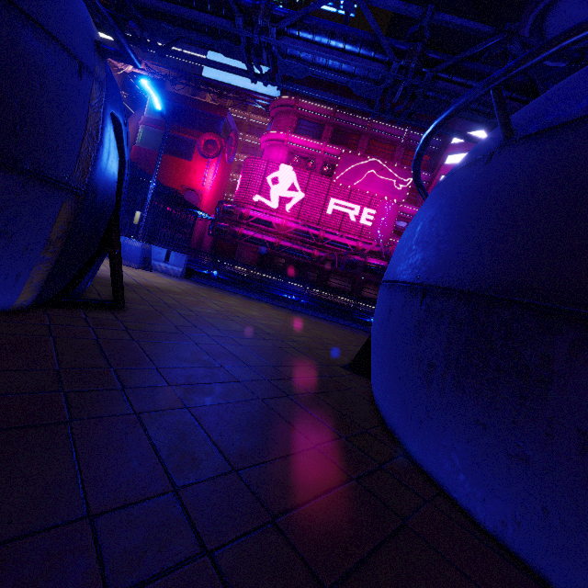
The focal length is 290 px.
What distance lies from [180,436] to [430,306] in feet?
8.00

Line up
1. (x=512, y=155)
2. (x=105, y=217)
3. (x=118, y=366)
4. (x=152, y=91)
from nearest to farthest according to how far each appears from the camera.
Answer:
(x=512, y=155) → (x=118, y=366) → (x=105, y=217) → (x=152, y=91)

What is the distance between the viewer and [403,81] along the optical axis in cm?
1014

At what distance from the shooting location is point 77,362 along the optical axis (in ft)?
9.75

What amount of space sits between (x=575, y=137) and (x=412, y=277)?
5.35 feet

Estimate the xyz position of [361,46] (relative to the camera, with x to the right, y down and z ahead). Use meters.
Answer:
(2.12, -7.78, 9.24)

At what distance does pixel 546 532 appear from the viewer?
6.10ft

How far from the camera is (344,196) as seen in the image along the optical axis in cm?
3847

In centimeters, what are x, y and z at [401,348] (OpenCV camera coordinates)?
(115, 58, 312)

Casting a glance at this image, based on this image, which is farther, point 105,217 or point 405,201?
point 405,201

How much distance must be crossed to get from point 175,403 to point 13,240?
2596mm

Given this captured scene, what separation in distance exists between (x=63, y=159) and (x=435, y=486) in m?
5.24

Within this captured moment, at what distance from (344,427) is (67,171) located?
442 cm

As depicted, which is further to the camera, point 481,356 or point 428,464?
point 428,464

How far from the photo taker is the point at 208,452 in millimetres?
2215

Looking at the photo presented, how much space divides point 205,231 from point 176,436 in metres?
51.3

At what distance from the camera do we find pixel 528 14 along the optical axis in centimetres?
1789

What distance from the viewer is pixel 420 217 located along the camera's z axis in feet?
12.3

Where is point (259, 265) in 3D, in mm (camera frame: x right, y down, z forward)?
(-4841, -4067, 41312)

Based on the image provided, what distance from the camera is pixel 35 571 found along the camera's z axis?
121 centimetres

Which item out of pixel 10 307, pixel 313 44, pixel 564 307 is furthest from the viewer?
pixel 313 44

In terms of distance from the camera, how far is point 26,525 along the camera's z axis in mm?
1362

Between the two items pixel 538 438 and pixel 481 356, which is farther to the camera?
pixel 481 356
